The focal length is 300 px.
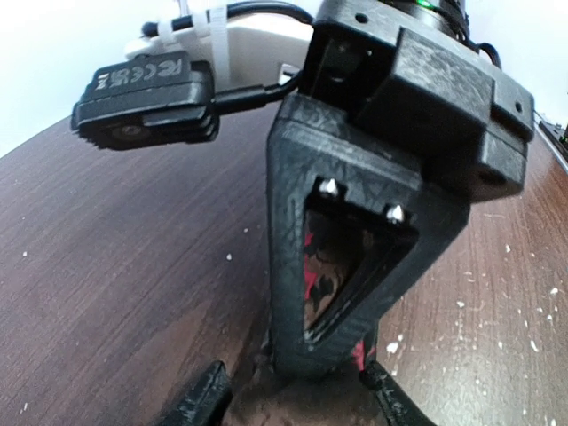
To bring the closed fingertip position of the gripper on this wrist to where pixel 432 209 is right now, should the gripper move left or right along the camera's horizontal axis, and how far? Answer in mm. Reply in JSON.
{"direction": "right", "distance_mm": 40}

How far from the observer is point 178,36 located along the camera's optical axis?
0.261 feet

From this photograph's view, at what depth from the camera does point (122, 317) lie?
12.1cm

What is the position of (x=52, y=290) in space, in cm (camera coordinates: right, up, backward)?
(-13.5, -3.9, -12.9)

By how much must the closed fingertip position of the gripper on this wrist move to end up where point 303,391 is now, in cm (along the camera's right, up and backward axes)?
(0.4, -1.1, -0.7)

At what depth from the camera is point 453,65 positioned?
0.055m

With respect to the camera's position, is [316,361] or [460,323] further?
[460,323]

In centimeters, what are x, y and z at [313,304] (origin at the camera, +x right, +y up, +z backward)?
(0.8, -2.9, -10.1)

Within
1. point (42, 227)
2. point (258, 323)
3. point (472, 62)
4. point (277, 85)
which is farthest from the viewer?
point (42, 227)

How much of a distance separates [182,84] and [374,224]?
7.5cm

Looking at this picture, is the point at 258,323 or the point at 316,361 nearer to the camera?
the point at 316,361

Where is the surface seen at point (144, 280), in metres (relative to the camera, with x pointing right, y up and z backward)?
(-0.076, -0.030, -0.139)

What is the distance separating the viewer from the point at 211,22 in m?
0.078

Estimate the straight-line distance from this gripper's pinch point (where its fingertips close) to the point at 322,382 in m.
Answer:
0.016

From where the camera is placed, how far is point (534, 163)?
0.805 ft

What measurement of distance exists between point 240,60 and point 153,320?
0.115 meters

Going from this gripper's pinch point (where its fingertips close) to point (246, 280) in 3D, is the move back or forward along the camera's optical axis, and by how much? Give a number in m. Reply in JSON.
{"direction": "forward", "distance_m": 0.048}

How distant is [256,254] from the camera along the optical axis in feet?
0.506

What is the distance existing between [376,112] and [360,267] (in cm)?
5.5

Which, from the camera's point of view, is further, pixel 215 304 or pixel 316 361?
pixel 215 304

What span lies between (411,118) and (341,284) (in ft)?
0.204

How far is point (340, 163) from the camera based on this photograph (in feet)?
0.256

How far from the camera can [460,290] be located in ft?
0.435

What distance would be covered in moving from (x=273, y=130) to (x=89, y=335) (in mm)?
124

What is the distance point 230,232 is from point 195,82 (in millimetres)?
98

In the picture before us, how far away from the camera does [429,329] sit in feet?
0.386

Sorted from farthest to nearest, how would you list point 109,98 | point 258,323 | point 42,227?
1. point 42,227
2. point 258,323
3. point 109,98
